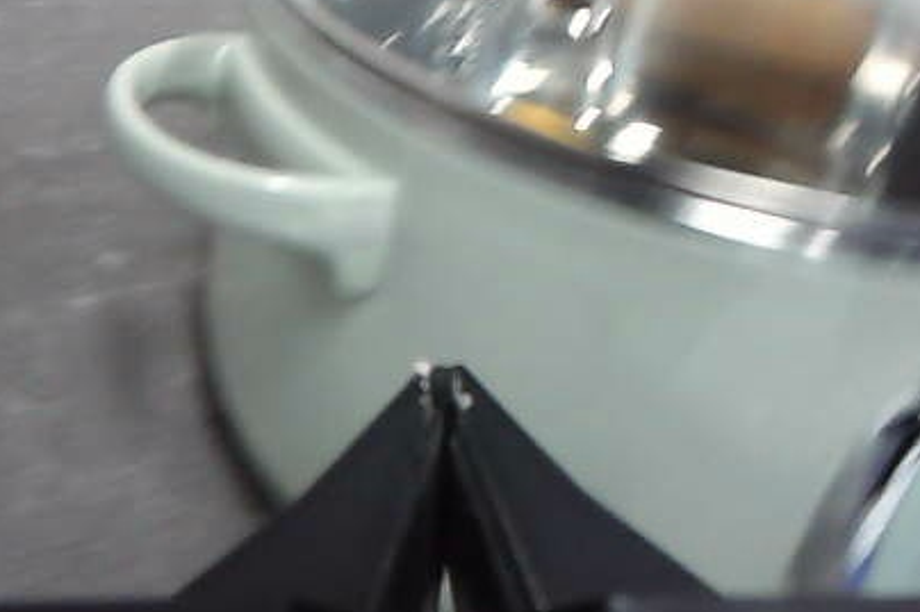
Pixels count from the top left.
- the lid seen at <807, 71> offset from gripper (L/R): right 11 centimetres
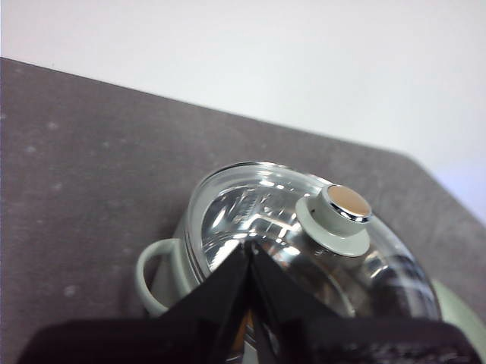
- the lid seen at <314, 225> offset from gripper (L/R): right 5 centimetres
